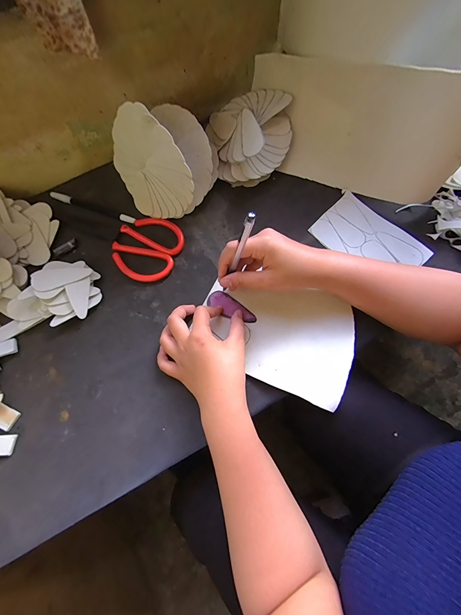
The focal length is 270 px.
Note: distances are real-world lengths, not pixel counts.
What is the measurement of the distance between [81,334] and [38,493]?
177 mm

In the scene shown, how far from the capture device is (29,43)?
293 mm

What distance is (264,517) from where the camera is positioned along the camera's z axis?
251 mm

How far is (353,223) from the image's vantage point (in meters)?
0.398

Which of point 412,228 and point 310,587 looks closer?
point 310,587

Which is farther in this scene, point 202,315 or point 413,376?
point 413,376

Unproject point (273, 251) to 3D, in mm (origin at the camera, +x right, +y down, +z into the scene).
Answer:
(46, -61, 292)

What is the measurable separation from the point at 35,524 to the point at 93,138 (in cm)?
49.7

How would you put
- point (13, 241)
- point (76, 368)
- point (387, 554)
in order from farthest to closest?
point (13, 241) > point (76, 368) > point (387, 554)

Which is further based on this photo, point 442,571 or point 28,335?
point 28,335

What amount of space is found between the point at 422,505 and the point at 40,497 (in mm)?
379

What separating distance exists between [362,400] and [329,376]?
0.194 ft

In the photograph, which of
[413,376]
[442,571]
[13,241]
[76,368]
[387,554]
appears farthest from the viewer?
[413,376]

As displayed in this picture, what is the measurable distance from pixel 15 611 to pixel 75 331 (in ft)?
1.296

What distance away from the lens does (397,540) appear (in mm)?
228

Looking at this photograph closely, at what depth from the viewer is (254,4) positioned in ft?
1.208

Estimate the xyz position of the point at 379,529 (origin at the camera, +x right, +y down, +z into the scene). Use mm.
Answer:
(139, 206, 249)

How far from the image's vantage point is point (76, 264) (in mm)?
366

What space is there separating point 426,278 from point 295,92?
0.320 meters

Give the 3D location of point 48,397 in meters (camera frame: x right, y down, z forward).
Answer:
(-0.222, 0.109, 0.327)

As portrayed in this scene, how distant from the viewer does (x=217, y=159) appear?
407 mm

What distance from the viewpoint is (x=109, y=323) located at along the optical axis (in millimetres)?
358

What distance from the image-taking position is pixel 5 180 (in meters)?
0.393
